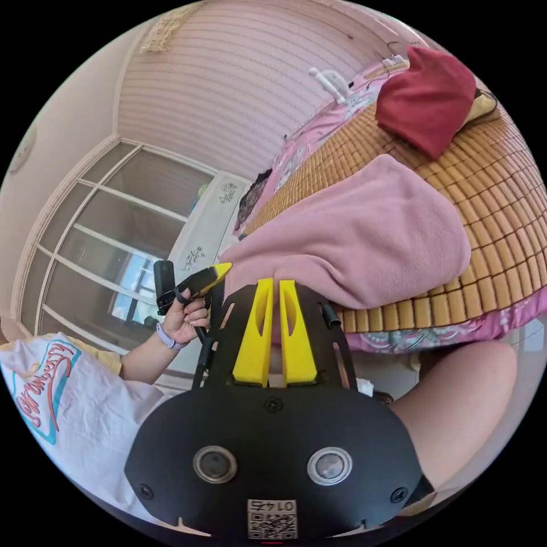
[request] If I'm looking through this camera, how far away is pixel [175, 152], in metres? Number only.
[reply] 1.50
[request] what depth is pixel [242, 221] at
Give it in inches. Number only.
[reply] 56
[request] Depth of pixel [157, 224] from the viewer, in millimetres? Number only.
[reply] 1437
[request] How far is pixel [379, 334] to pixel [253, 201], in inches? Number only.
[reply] 53
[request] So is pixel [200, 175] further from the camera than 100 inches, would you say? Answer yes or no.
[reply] no
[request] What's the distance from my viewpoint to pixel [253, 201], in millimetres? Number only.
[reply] 1282
